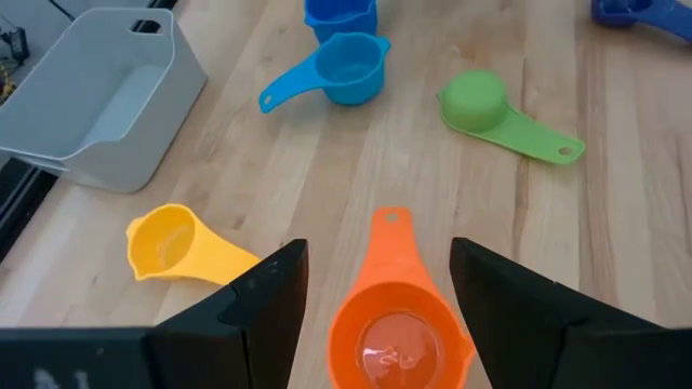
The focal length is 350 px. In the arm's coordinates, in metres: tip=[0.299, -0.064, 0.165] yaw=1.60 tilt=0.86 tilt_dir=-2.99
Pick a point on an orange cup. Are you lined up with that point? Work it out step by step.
Orange cup: at (399, 337)
Where the gripper would land, going straight down: (397, 334)
Gap right in the image ≈ 0.002 m
Gap up in the image ≈ -0.002 m
Image right, in the arm's axes = (cos(yaw), sin(yaw)) = (cos(1.60), sin(1.60)) = (-0.029, 1.000)
Image up, in the arm's axes = (-sin(yaw), cos(yaw)) = (-1.000, -0.029)
Move = gap right · image right + gap up · image up = 0.002 · (-0.029, 1.000) + (-0.002) · (-1.000, -0.029) = (0.002, 0.002) m
Goal = tip + move = (0.299, -0.064) + (0.002, 0.002) = (0.301, -0.062) m
Distance to move = √(0.002² + 0.002²) = 0.003 m
Lined up (within 0.02 m)? 0.003 < 0.02, so yes
